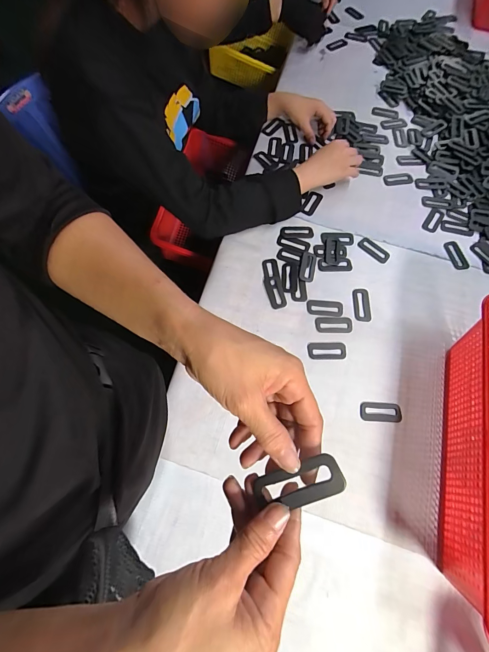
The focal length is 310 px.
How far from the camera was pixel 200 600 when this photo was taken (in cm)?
16.3

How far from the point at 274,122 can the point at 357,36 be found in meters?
0.45

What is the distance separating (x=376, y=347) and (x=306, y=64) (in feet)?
2.53

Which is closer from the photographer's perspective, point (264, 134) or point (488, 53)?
point (264, 134)

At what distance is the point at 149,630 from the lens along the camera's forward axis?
0.517 feet

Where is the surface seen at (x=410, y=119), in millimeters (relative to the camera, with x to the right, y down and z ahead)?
(390, -486, 740)

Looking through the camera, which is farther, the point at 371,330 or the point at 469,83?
the point at 469,83

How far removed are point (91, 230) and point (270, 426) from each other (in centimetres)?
20.1

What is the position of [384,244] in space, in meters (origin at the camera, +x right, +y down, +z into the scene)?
(0.263, -0.152, 0.589)

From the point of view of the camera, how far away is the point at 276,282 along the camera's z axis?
0.54 m

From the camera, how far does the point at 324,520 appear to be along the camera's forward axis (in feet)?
1.34

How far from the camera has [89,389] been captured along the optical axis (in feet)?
0.89

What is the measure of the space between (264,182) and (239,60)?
56.8 cm

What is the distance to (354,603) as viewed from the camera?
0.38m

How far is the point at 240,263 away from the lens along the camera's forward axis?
560 mm

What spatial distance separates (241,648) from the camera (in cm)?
15.9

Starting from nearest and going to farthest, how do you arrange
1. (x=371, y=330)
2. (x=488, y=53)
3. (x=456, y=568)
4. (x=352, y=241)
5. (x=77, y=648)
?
(x=77, y=648), (x=456, y=568), (x=371, y=330), (x=352, y=241), (x=488, y=53)

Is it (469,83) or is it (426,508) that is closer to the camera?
(426,508)

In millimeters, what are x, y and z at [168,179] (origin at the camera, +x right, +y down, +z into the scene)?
(-117, -225, 484)

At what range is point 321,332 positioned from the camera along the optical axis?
513 millimetres

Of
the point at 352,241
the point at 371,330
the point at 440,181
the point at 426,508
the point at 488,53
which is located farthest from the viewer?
the point at 488,53

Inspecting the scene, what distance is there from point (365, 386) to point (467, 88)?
0.79 metres

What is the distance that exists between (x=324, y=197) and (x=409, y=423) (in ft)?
1.44
